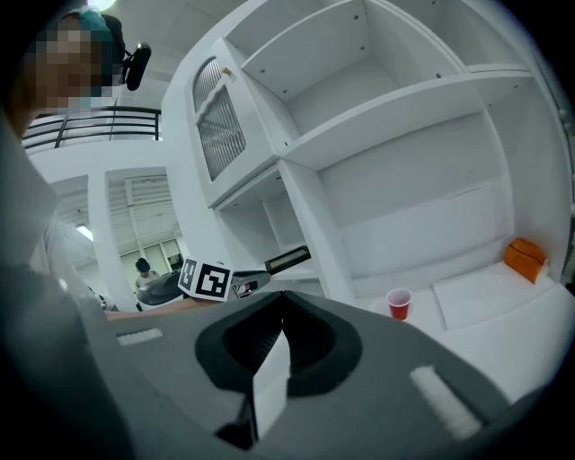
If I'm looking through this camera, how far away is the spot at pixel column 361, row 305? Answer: 433 mm.
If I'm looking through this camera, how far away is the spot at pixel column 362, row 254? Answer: 437 mm.
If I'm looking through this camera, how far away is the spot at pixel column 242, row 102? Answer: 248 mm.
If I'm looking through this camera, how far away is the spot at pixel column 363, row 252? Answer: 435 mm.
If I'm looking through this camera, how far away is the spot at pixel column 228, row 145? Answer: 306 mm.
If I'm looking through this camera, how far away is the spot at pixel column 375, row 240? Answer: 405 mm.
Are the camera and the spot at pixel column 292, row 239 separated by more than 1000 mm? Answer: No.
